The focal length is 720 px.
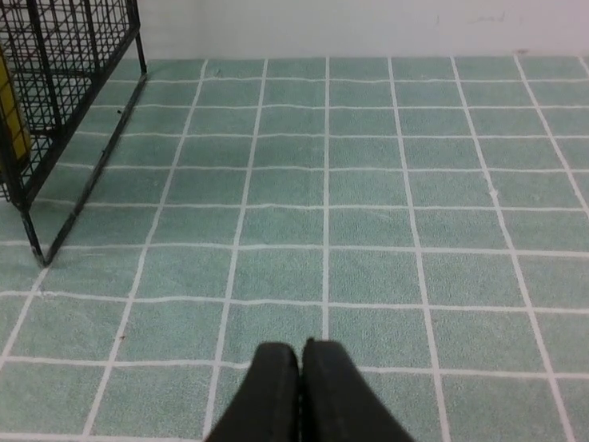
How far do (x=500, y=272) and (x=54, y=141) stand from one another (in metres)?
0.25

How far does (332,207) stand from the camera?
0.42 meters

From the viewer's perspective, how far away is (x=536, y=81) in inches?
21.12

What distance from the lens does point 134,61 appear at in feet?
1.88

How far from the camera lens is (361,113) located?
1.652 ft

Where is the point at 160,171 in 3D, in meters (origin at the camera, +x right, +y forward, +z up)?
(-0.084, 0.450, 0.031)

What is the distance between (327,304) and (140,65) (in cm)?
30.2

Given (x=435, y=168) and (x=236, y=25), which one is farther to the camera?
(x=236, y=25)

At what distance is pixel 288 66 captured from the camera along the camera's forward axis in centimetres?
56.2

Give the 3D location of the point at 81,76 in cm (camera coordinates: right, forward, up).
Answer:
(-13.5, 45.6, 9.2)

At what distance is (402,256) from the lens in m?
0.38

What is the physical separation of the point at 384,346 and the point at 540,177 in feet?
0.56

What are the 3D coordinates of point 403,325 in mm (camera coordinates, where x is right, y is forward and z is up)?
(51, 344, -49)

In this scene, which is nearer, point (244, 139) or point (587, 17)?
point (244, 139)

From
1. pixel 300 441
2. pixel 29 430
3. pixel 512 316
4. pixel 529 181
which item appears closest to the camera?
pixel 300 441

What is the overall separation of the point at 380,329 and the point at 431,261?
0.188 feet

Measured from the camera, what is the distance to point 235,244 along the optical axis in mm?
392

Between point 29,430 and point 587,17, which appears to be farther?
point 587,17

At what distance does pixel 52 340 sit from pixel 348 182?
7.61 inches

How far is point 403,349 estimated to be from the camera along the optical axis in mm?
332

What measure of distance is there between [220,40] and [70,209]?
0.22 metres

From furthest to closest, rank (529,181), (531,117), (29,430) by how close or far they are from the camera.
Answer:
(531,117) → (529,181) → (29,430)

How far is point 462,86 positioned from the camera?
0.53m
